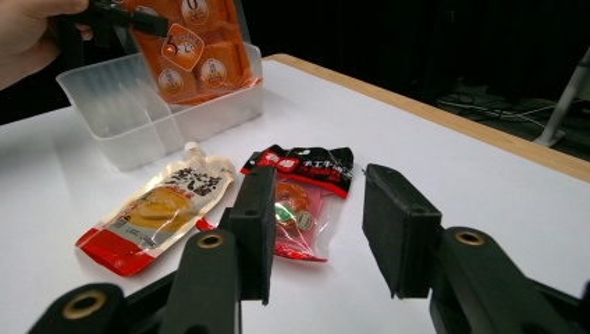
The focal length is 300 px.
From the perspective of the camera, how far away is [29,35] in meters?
0.33

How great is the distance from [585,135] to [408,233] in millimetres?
1975

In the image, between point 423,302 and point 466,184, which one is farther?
point 466,184

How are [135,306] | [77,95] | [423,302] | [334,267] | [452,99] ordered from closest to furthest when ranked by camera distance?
[135,306] < [423,302] < [334,267] < [77,95] < [452,99]

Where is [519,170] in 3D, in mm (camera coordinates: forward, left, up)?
(312, -235, -2)

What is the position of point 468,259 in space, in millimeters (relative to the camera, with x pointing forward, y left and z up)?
(60, -35, -18)

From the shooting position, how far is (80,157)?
39.2cm

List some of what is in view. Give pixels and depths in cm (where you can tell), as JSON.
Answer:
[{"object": "pouch", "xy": [159, 205], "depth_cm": 28.1}, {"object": "packet", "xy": [302, 188], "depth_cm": 28.5}, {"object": "bin", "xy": [141, 117]}]

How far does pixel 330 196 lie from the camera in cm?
29.7

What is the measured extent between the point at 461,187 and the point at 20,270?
409mm

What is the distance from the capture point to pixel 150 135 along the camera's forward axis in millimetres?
351

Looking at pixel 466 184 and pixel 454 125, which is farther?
pixel 454 125

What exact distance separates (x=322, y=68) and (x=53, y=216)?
0.51m

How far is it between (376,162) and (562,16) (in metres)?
1.81

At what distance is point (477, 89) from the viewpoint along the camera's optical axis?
1.93m

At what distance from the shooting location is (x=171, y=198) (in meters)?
0.29

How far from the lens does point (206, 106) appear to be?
1.243ft

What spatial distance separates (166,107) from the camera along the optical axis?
367mm
